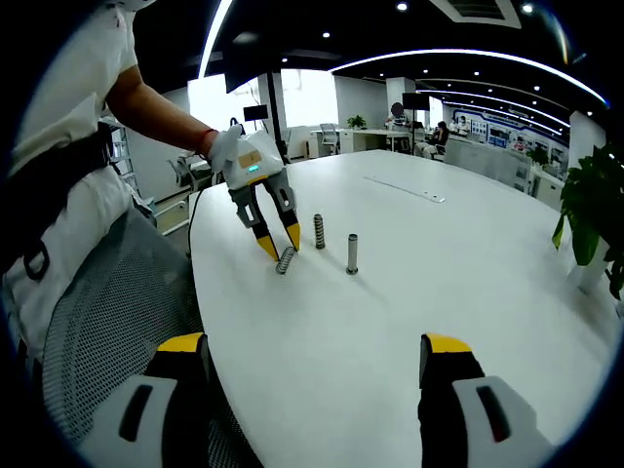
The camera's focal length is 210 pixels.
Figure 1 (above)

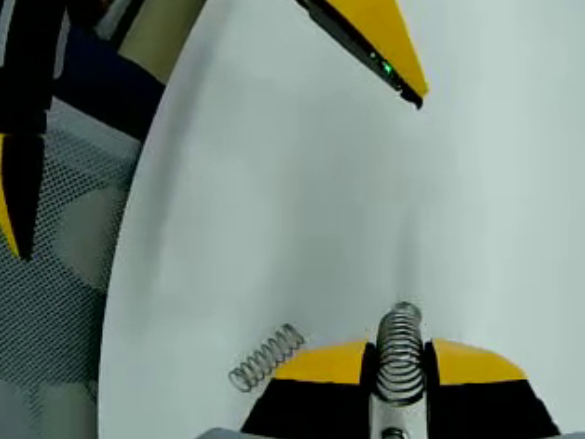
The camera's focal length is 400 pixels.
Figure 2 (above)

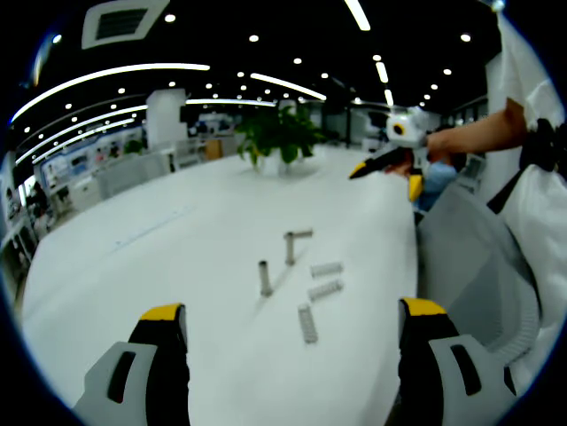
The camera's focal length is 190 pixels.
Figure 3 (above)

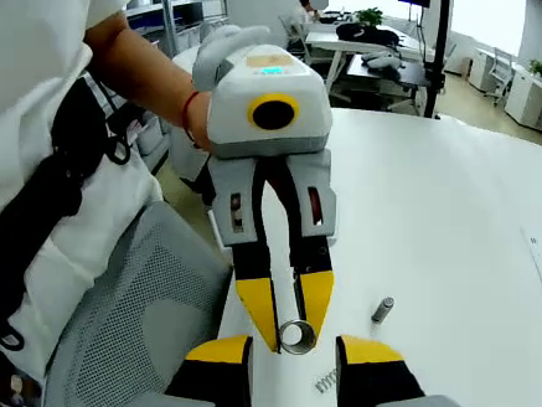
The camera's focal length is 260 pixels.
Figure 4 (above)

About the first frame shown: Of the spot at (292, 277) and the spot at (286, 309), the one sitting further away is the spot at (292, 277).
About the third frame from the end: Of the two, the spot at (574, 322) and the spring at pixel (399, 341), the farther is the spot at (574, 322).
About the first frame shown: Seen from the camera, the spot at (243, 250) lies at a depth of 14.1 in.
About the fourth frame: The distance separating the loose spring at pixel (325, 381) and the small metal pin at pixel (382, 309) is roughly 4.4 in.
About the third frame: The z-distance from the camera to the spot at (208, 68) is 119.9 in.
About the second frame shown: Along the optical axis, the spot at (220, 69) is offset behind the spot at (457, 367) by 7.5 in.
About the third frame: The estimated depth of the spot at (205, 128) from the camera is 188.8 in.
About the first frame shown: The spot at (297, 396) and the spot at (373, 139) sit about 177.8 in from each other.
